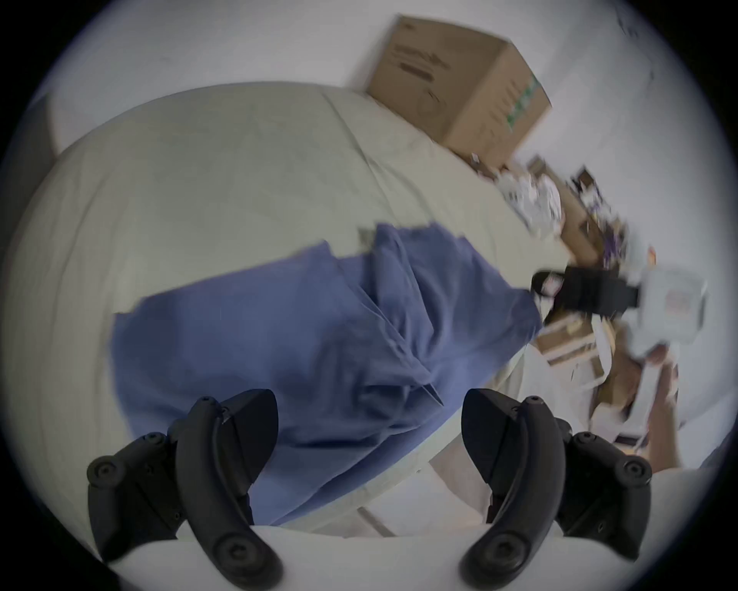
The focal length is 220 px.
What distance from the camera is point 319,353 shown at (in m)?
0.161

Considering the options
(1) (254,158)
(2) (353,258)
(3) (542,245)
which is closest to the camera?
(2) (353,258)

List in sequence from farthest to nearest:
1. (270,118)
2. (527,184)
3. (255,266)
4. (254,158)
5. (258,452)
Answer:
(527,184), (270,118), (254,158), (255,266), (258,452)

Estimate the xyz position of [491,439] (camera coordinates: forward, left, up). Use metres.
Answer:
(0.066, -0.049, -0.057)

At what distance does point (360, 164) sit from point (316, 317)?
0.937 ft

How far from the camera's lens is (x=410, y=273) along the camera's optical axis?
0.222m

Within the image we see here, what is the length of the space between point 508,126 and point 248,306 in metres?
1.067

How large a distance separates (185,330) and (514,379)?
38.4cm

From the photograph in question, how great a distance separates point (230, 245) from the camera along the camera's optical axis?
0.180 metres

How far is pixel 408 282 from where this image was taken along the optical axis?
215 mm

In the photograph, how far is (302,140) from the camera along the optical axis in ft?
1.027

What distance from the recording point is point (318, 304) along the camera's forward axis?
0.181 metres

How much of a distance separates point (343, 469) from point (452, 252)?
25.8cm

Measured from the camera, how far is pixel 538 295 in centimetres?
19.5

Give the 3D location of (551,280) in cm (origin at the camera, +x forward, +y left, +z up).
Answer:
(18.0, -19.2, 1.7)

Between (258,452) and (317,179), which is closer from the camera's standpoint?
(258,452)

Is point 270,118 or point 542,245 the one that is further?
point 542,245

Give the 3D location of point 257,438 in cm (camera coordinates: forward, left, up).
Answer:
(7.1, 4.7, -6.0)

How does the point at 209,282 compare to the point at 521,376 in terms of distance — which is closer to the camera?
the point at 209,282

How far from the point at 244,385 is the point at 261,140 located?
0.366 meters

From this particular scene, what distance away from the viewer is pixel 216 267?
0.543 ft

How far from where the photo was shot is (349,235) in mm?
240

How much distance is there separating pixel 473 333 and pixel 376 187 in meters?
0.248
